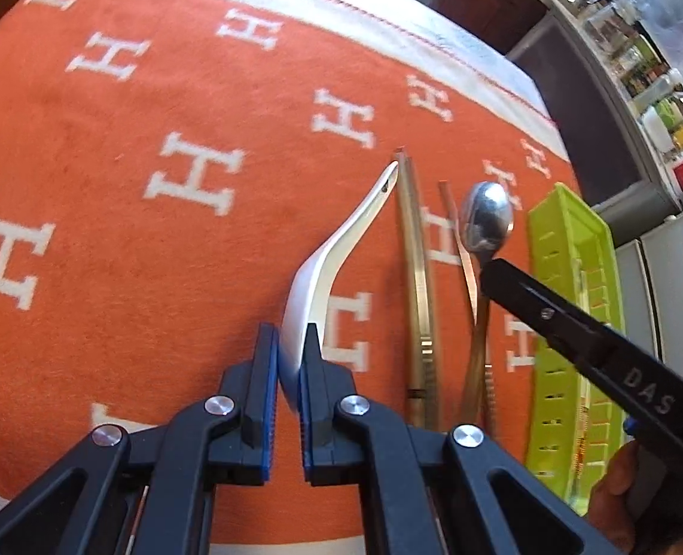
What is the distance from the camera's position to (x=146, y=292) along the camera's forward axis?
6.19 inches

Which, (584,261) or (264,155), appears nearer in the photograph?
(264,155)

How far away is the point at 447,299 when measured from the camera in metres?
0.246

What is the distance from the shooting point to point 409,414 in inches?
8.05

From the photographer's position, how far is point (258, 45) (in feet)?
0.777

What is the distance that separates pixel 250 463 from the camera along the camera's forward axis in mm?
69

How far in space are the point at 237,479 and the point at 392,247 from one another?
7.29 inches

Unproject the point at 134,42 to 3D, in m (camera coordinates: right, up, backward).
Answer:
(-0.140, 0.162, -0.186)

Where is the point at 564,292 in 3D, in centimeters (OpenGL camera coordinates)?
(18.8, -1.8, -26.9)

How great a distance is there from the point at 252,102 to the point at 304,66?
66 mm

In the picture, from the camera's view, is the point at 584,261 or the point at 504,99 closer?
the point at 584,261

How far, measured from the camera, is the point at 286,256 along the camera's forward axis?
19.8 cm

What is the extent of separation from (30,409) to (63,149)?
0.456 feet

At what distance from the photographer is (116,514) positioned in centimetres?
5.1

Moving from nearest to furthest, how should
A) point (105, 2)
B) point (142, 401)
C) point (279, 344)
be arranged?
point (279, 344), point (142, 401), point (105, 2)

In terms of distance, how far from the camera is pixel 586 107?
2.281 feet

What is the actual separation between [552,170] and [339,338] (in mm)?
386
